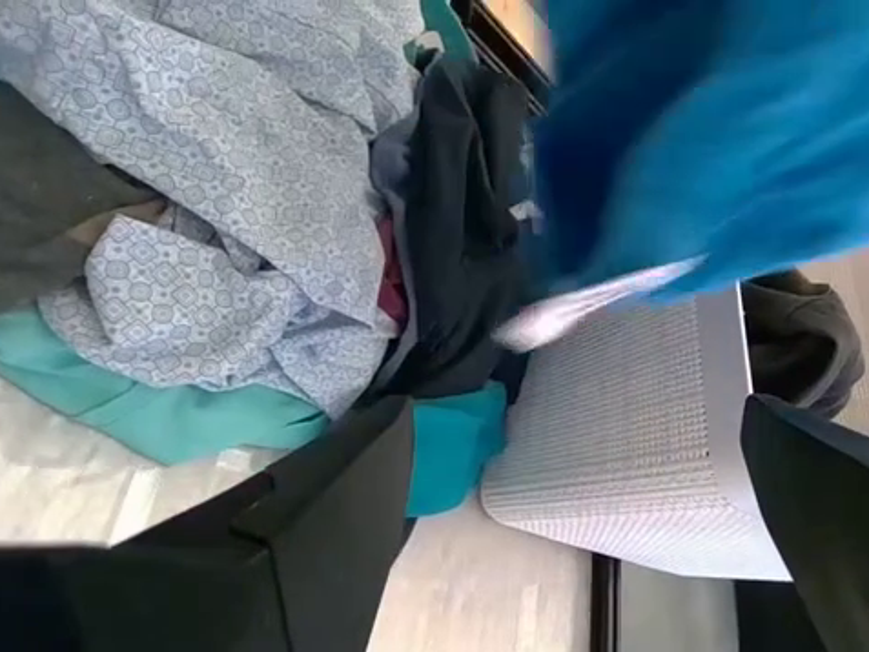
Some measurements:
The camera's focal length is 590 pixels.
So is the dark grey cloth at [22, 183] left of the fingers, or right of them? left
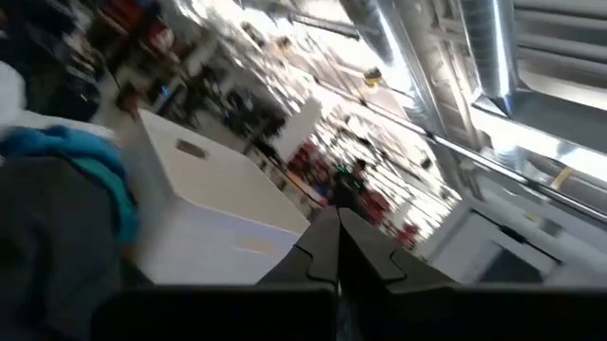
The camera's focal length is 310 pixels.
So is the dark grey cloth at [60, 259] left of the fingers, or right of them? left
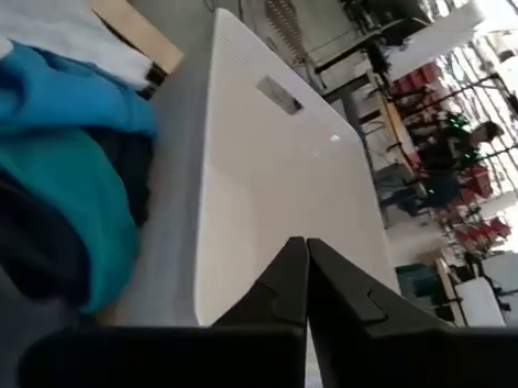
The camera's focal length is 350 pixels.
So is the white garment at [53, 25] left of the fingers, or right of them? left
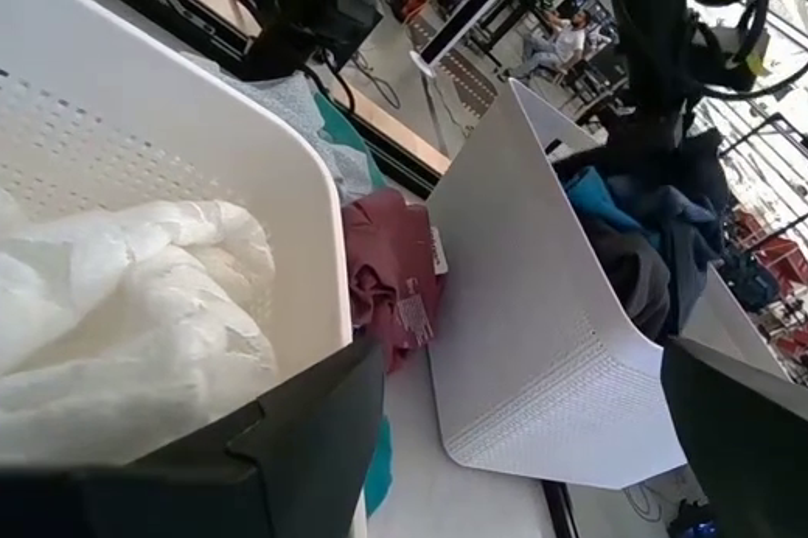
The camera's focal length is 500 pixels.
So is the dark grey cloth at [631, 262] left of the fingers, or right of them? right
